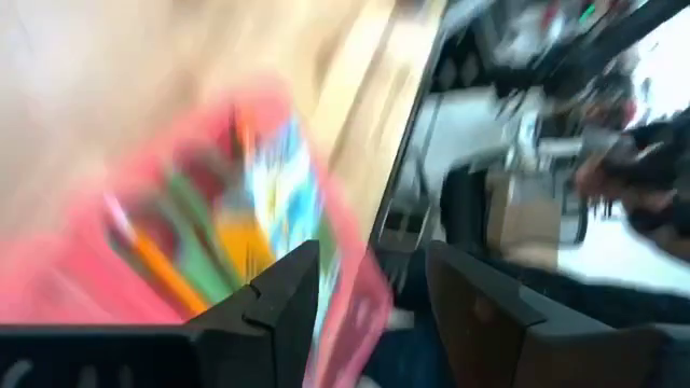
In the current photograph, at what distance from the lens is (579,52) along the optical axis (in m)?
0.59

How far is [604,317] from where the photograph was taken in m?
0.61

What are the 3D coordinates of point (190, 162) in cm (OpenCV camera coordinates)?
(-9.0, -2.0, 19.9)

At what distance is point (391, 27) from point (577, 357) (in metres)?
0.39

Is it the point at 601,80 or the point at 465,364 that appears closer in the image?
the point at 465,364

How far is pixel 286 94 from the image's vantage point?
0.850 ft

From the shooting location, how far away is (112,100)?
6.63 inches

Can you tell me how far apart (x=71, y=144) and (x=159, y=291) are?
0.08 meters

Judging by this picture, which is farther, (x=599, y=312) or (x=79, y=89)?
(x=599, y=312)

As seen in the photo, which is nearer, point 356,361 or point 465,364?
point 465,364

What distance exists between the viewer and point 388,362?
2.683 ft

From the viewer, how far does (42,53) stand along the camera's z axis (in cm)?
14.7

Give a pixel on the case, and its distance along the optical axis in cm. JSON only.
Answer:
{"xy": [128, 268], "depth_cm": 17.5}

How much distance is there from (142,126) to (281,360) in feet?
0.54

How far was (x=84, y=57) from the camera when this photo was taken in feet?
0.52

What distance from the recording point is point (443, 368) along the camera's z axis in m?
0.74

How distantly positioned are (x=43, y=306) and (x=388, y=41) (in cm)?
35.9

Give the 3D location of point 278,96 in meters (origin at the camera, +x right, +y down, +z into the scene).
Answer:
(-0.050, -0.073, 0.253)
